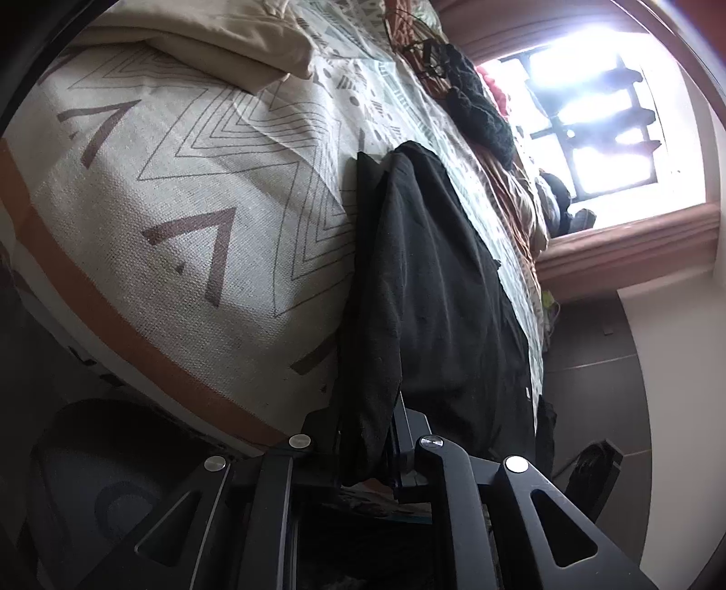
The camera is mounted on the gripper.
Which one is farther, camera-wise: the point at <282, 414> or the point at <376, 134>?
That's the point at <376, 134>.

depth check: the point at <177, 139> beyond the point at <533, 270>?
Nope

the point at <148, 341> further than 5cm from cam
Yep

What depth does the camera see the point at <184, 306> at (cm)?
Around 8.6cm.

